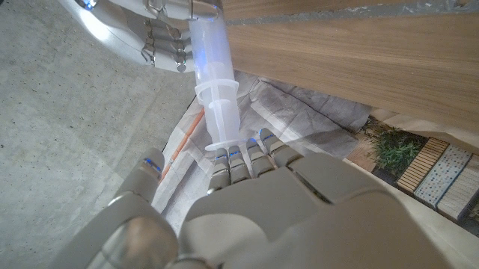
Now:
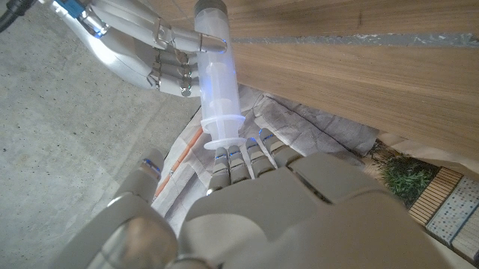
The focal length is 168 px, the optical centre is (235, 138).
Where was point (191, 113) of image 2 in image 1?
[187, 103]
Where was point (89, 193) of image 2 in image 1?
[91, 186]
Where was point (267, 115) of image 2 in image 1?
[263, 99]
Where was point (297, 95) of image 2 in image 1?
[292, 77]
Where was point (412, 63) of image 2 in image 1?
[401, 33]
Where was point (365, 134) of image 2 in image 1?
[359, 111]
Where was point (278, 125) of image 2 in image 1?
[274, 109]
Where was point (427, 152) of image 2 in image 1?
[417, 125]
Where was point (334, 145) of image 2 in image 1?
[328, 124]
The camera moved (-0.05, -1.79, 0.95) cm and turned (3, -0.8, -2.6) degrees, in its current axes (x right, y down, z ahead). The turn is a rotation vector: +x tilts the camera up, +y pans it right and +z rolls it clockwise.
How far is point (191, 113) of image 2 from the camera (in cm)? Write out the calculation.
Same point in image 1: (187, 103)
Lens distortion: small
Corrected for the turn = (187, 103) rotated by (-3, 0.8, 2.6) degrees = (191, 110)
Disparity in y = 110 - 113 = -3 px, too small to triangulate
Estimated depth: about 96.3 cm
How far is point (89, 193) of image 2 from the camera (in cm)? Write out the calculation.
Same point in image 1: (91, 186)
Lens distortion: small
Corrected for the turn = (91, 186) rotated by (-3, 0.8, 2.6) degrees = (91, 188)
Disparity in y = 188 - 193 = -5 px, too small to triangulate
Estimated depth: about 79.0 cm
